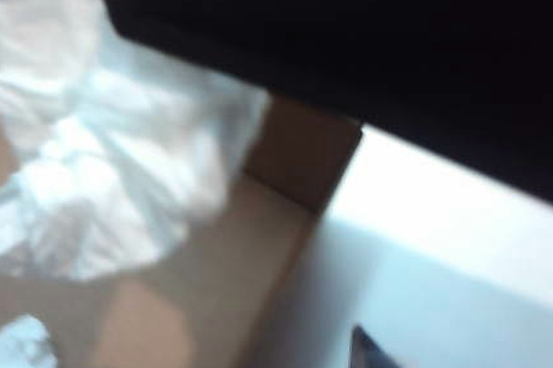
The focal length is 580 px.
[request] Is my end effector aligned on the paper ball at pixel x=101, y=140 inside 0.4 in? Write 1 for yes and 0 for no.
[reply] 0
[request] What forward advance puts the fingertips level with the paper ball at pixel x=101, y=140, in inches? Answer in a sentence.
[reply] The gripper's remaining advance to be level with the paper ball at pixel x=101, y=140 is 1.6 in.
